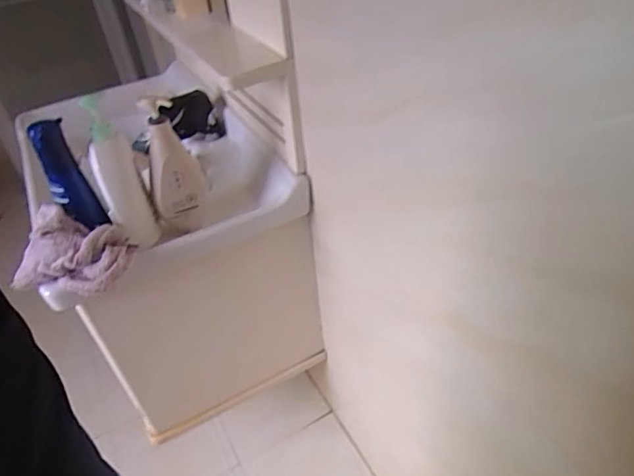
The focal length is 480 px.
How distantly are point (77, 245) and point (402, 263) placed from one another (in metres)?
0.52

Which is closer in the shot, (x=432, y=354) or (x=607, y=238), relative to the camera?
(x=607, y=238)

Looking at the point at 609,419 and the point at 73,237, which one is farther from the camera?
the point at 73,237

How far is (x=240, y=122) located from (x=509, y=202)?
2.884ft

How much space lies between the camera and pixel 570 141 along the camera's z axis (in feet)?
1.25

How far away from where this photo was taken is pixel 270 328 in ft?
3.81

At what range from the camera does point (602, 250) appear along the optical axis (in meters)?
0.40

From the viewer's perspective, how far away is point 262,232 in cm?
96.4

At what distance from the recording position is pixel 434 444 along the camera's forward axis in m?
0.81

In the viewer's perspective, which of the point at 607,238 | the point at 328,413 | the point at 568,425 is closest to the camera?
the point at 607,238

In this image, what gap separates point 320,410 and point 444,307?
0.99m

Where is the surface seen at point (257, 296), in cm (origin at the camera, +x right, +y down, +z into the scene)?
(-13.4, 13.3, 109.1)

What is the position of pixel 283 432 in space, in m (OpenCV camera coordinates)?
(-0.104, 0.597, 1.479)

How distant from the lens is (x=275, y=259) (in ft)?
3.38

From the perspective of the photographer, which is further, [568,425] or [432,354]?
[432,354]

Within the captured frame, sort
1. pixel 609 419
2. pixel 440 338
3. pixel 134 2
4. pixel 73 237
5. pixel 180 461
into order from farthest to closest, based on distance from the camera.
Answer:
pixel 180 461 → pixel 134 2 → pixel 73 237 → pixel 440 338 → pixel 609 419

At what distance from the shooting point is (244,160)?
3.642 ft

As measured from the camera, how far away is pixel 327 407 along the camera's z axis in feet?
4.98

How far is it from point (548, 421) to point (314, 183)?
0.58 metres

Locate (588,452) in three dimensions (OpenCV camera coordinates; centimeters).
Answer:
(27.8, 21.9, 49.4)

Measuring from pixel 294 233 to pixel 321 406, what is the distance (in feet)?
2.43

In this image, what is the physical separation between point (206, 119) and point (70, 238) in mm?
528

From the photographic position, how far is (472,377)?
0.63m
